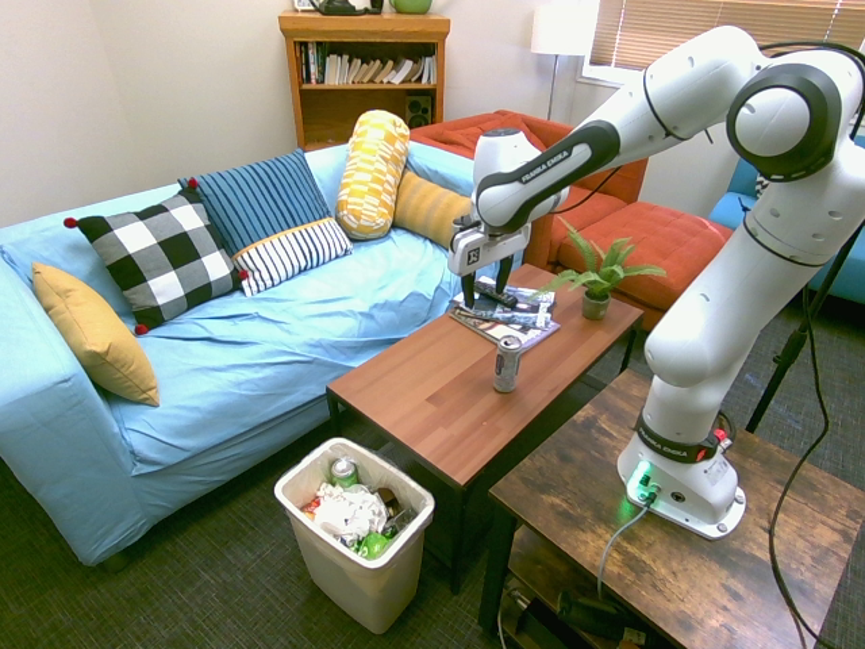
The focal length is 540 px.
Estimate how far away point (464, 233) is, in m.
0.992
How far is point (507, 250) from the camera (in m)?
1.077
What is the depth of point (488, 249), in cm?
103.7
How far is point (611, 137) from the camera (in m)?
0.716
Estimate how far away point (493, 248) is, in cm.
104.5
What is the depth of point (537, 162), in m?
0.784
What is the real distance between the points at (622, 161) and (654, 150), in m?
0.044
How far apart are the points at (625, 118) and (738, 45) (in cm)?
14.3
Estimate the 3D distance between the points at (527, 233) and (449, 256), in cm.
18.6
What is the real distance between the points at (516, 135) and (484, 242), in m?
0.203
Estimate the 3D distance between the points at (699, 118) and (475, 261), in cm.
45.5
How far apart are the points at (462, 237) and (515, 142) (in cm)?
18.9
